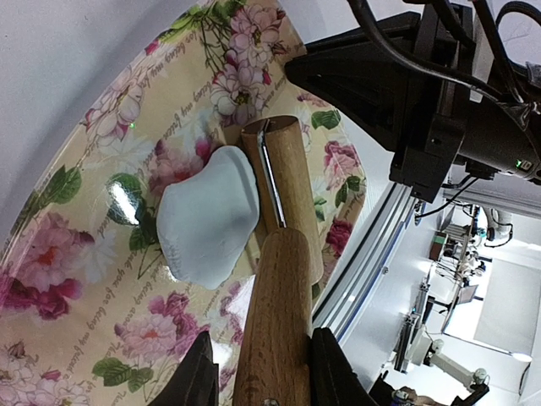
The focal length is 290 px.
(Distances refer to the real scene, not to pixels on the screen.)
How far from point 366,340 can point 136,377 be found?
403 millimetres

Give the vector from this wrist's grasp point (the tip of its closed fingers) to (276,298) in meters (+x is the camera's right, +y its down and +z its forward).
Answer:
(0.004, -0.016, 0.005)

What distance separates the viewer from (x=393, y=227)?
1.209 ft

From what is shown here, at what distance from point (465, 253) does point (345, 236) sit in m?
2.774

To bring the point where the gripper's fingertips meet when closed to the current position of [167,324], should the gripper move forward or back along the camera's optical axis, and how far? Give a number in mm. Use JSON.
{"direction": "forward", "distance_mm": 43}

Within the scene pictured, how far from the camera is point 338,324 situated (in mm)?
289

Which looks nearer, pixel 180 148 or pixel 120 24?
pixel 120 24

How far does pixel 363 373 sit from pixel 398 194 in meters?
0.385

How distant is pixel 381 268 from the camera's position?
0.350 meters

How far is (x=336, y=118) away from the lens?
0.640 feet

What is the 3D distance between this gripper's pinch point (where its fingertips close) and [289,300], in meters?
0.018

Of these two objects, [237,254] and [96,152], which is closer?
[96,152]

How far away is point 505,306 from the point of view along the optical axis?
298.3 cm

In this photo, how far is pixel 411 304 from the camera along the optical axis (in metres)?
0.686

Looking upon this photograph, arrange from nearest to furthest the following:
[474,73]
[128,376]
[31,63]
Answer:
1. [31,63]
2. [474,73]
3. [128,376]

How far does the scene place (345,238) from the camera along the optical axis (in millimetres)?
242

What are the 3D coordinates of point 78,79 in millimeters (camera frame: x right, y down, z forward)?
(-71, -45, 88)

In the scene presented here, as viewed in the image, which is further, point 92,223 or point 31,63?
point 92,223

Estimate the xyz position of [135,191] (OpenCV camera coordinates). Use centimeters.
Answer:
(-5.4, -0.3, 11.4)

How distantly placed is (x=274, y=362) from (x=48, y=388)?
0.114 m

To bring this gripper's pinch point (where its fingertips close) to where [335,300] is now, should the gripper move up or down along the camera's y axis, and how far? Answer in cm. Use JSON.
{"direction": "down", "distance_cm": 5.3}

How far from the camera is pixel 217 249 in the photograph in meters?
0.134

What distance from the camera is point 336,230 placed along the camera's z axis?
0.244 metres

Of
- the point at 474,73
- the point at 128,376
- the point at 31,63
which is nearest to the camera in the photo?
the point at 31,63

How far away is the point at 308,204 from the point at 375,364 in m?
0.599

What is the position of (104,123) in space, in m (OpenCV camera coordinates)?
(-0.062, -0.029, 0.099)

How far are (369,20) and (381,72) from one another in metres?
0.062
